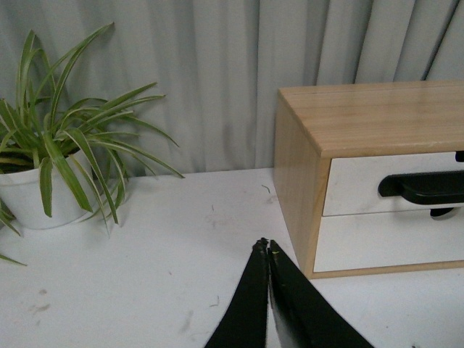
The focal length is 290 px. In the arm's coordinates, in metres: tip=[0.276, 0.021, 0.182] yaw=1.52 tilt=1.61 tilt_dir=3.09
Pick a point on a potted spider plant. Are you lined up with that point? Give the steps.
Potted spider plant: at (51, 137)
Spot straight below the gripper: below the picture
Offset right in the picture ≈ -0.281 m
Offset up in the picture ≈ 0.332 m
Picture right, in the arm's axes = (cos(yaw), sin(yaw)) = (cos(1.52), sin(1.52)) = (0.051, 0.999)
Picture up, in the arm's axes = (-sin(yaw), cos(yaw)) = (-0.999, 0.051)
Move = offset right × picture right + offset up × picture up = -0.281 × (0.051, 0.999) + 0.332 × (-0.999, 0.051) = (-0.346, -0.264) m
Target = tip + move = (0.276, 0.021) + (-0.346, -0.264) = (-0.070, -0.243) m
Distance to move = √((-0.346)² + (-0.264)²) = 0.435 m
Lined up (within 0.02 m)? 0.435 ≥ 0.02, so no
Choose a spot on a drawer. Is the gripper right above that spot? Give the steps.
Drawer: at (380, 239)
Spot straight below the gripper: below the picture
Offset right in the picture ≈ 0.188 m
Offset up in the picture ≈ 0.215 m
Picture right, in the arm's axes = (cos(yaw), sin(yaw)) = (cos(1.52), sin(1.52)) = (0.051, 0.999)
Picture up, in the arm's axes = (-sin(yaw), cos(yaw)) = (-0.999, 0.051)
Move = offset right × picture right + offset up × picture up = 0.188 × (0.051, 0.999) + 0.215 × (-0.999, 0.051) = (-0.205, 0.199) m
Target = tip + move = (0.276, 0.021) + (-0.205, 0.199) = (0.071, 0.220) m
Distance to move = √((-0.205)² + 0.199²) = 0.286 m
Lined up (within 0.02 m)? 0.286 ≥ 0.02, so no
